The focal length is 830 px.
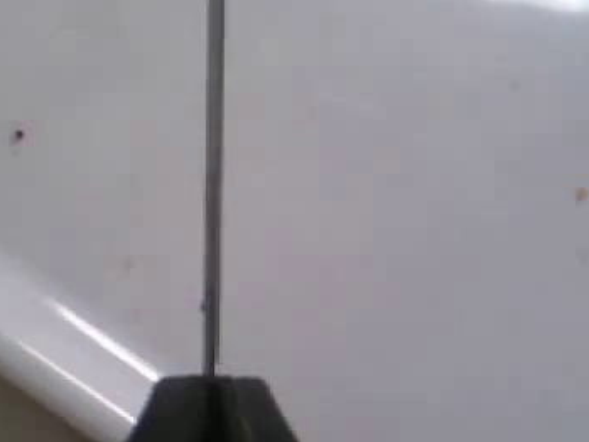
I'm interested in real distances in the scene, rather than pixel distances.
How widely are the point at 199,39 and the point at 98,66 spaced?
0.078 feet

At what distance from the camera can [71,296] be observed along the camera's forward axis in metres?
0.160

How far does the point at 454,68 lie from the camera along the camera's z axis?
0.652 ft

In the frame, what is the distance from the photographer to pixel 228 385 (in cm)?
11.2

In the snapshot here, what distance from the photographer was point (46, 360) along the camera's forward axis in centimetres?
15.1

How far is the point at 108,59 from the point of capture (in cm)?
17.7

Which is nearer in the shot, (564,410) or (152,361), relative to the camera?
(152,361)

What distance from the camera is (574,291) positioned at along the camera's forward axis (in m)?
0.190

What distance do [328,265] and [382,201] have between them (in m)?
0.020

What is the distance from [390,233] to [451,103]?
36mm

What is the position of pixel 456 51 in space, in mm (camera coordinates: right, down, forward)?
(38, -40, 200)

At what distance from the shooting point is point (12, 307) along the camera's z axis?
0.507ft

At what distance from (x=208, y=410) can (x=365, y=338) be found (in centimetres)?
7.6

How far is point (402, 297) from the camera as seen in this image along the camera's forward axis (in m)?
0.179

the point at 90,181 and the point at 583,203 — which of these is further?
the point at 583,203

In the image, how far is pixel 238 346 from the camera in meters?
0.166

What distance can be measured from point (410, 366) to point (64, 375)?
0.071 metres

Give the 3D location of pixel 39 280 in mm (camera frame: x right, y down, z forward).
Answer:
(-50, 12, 160)

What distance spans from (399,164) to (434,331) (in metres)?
0.037

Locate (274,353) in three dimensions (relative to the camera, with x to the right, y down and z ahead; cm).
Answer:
(-0.4, 2.7, 16.8)
